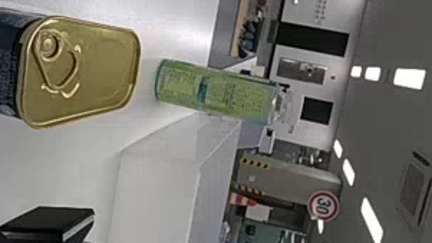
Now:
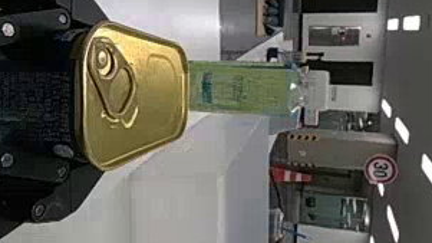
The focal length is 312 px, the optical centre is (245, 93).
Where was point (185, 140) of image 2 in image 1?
[167, 132]
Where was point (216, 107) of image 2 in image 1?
[207, 106]
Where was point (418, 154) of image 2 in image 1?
[360, 196]
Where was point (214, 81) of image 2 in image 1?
[210, 84]
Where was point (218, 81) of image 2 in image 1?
[214, 85]
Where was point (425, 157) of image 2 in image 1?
[365, 200]
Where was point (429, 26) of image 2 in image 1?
[387, 79]
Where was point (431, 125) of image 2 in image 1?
[375, 171]
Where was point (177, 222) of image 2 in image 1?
[157, 198]
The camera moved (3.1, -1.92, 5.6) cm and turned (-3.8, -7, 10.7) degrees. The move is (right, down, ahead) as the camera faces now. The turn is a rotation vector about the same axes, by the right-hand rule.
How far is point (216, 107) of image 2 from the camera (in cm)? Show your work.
Same point in image 1: (207, 106)
Lens distortion: small
Corrected for the turn = (207, 106) rotated by (3.8, 7, -10.7) degrees = (246, 89)
Disparity in x = 246 - 216 = 30 px
Pixels from centre = 246 - 245 = 1 px
Depth = (focal length · move right - pixels from centre · move ahead) / disparity = (312 · 3.1 - 1 · 5.6) / 30 = (967.2 - 5.6) / 30 = 961.6 / 30 = 32.1 cm
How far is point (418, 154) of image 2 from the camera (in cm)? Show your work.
Same point in image 1: (360, 196)
Lens distortion: small
Corrected for the turn = (360, 196) rotated by (3.8, 7, -10.7) degrees = (419, 151)
Disparity in y = 151 - 154 = -3 px, too small to triangulate
Estimated depth ≈ 597.0 cm
